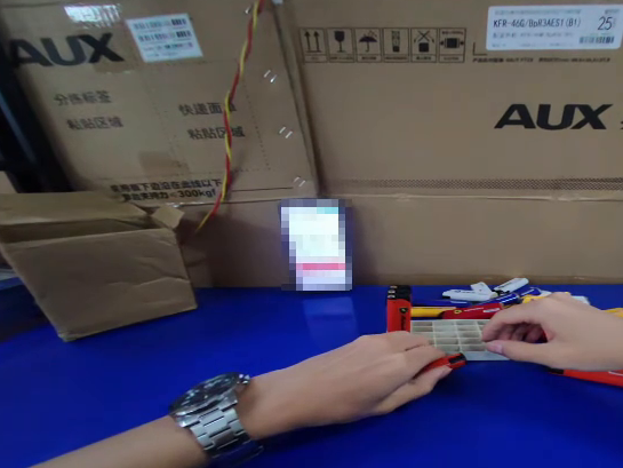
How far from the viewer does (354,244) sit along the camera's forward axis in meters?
0.514

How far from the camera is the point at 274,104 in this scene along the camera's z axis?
1.570 feet

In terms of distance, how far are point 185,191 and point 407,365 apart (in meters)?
0.437

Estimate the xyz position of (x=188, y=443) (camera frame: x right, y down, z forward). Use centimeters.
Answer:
(-6.5, 15.0, 20.4)

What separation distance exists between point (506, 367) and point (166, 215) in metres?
0.450

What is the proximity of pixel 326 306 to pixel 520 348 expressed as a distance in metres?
0.340

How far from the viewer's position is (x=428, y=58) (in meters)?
0.415

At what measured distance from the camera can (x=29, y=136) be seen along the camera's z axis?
22.52 inches

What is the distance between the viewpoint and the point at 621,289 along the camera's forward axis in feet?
1.325

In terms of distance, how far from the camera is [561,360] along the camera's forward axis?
19.8 centimetres

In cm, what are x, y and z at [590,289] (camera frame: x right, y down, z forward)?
(40.6, 10.3, 42.3)

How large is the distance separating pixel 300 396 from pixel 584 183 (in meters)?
0.455

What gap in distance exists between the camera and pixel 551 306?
21.4 cm

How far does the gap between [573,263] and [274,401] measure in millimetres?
456

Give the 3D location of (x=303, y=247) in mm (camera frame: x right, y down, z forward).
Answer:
(-8, 27, 547)

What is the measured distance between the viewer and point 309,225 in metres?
0.544

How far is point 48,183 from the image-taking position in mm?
593

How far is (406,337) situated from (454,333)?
0.103 metres
